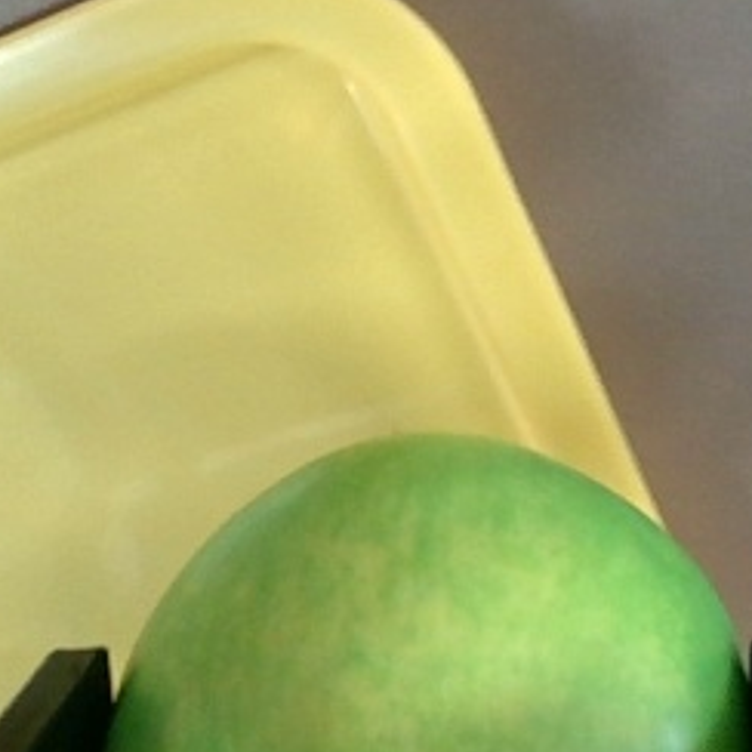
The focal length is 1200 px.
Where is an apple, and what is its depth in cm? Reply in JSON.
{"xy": [429, 725], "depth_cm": 12.1}
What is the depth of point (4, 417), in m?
0.257
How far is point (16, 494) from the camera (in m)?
0.266
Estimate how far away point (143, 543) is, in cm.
27.2
